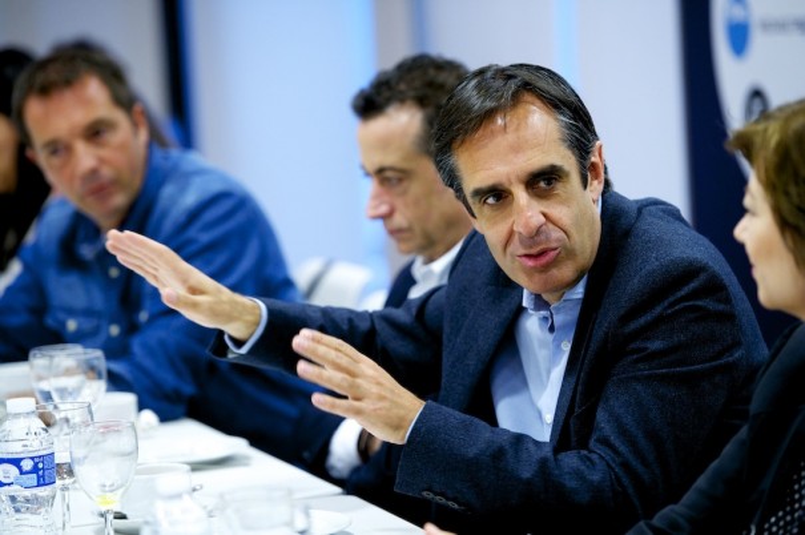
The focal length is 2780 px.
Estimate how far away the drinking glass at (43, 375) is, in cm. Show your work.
Edge pixels: (72, 343), (41, 403)
Real size ~ 7.7 cm
Size in the image = sqrt((72 - 41)**2 + (403 - 343)**2) = 68 px
Distance from the camera = focal length * real size / size in the image = 2780 * 7.7 / 68 = 314.8 cm
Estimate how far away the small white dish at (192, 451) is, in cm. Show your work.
Edge pixels: (138, 447), (244, 450)
Real size ~ 12.1 cm
Size in the image = sqrt((244 - 138)**2 + (450 - 447)**2) = 106 px
Distance from the camera = focal length * real size / size in the image = 2780 * 12.1 / 106 = 317.3 cm
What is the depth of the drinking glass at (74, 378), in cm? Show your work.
Edge pixels: (92, 348), (92, 409)
Real size ~ 7.0 cm
Size in the image = 409 - 348 = 61 px
Distance from the camera = focal length * real size / size in the image = 2780 * 7.0 / 61 = 319.0 cm
